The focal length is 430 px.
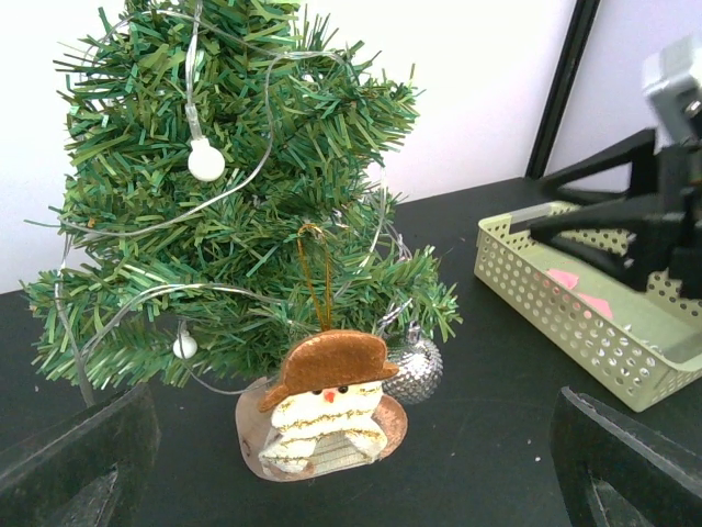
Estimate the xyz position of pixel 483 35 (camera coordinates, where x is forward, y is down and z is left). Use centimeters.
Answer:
(72.7, -39.4, -22.2)

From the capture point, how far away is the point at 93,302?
0.194 meters

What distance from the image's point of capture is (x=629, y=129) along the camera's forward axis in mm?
788

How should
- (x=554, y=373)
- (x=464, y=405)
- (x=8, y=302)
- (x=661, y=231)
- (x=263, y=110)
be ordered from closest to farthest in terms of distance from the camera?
(x=263, y=110) → (x=661, y=231) → (x=464, y=405) → (x=554, y=373) → (x=8, y=302)

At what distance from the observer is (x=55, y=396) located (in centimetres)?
43.3

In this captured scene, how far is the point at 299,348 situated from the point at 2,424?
0.408 metres

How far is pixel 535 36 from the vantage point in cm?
78.3

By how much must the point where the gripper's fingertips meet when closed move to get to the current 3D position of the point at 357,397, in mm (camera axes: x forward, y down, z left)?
(104, 28, -1)

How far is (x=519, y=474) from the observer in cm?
38.7

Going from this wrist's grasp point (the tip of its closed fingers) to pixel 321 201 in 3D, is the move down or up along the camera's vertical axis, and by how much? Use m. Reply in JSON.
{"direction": "up", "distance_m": 0.063}

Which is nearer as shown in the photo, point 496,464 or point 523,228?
point 496,464

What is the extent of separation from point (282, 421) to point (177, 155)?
128 mm

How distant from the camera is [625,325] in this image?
1.780ft

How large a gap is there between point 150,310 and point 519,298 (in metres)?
0.476

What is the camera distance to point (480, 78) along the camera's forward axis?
2.541 feet

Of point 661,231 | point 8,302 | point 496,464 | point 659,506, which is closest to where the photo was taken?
point 659,506

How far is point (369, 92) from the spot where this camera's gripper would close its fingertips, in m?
0.126

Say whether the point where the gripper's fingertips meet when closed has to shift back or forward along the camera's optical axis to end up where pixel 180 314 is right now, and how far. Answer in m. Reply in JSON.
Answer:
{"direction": "forward", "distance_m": 0.105}

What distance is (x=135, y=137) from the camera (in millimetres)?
181

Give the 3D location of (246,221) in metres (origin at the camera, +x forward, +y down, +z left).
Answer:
(0.221, -0.023, 0.055)

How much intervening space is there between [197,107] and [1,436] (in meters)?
0.410

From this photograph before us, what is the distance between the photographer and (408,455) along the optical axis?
0.399m

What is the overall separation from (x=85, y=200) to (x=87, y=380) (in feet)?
0.287

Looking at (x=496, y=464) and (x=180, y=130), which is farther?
(x=496, y=464)

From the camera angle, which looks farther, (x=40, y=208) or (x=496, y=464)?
(x=40, y=208)

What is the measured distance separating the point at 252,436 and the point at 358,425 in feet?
0.599

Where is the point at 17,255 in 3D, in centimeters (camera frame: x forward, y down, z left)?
(56.4, -1.5, 44.6)
